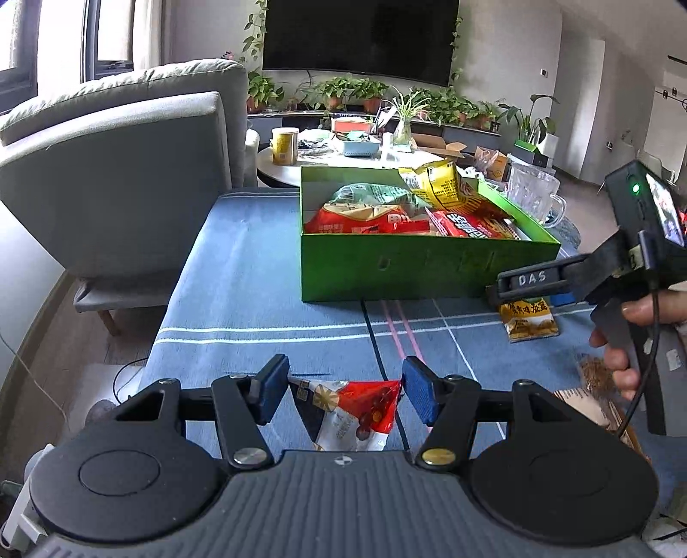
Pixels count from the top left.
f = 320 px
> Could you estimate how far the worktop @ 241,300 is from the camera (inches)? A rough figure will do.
It's roughly 11 inches from the lens.
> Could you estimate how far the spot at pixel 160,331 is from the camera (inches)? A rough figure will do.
It's roughly 10 inches from the lens.
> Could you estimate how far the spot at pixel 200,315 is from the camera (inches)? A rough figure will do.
It's roughly 11 inches from the lens.
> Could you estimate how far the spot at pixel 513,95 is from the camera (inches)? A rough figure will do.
It's roughly 99 inches from the lens.
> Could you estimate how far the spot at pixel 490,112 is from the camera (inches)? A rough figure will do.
It's roughly 97 inches from the lens.
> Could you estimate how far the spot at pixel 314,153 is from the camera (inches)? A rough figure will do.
It's roughly 42 inches from the lens.
